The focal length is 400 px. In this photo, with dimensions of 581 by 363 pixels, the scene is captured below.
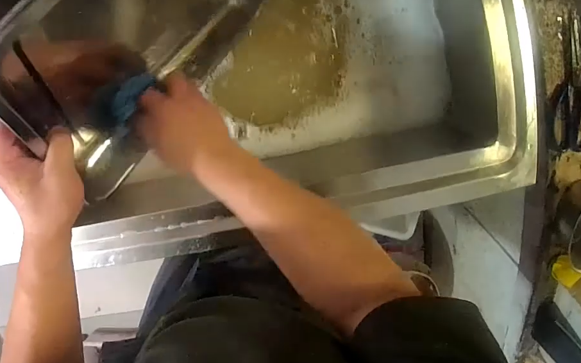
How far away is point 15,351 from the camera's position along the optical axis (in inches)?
11.09

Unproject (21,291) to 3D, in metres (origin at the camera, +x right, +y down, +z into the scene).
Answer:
(-0.237, 0.100, 0.285)

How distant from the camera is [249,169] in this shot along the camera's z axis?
38.5 cm

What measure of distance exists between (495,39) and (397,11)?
7.52 inches

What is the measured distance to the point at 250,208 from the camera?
0.380m

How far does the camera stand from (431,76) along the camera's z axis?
64.4cm

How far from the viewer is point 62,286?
298mm

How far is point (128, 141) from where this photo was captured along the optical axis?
43.1cm

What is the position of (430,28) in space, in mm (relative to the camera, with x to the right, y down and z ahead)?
(254, -251, 610)

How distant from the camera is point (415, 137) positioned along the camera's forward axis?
0.688m

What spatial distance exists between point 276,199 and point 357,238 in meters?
0.085

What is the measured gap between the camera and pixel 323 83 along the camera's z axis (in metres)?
0.627

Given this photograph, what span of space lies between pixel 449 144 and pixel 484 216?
0.298 metres

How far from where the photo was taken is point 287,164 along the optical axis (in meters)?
0.655

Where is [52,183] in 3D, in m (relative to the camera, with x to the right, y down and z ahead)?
(-0.183, 0.000, 0.267)
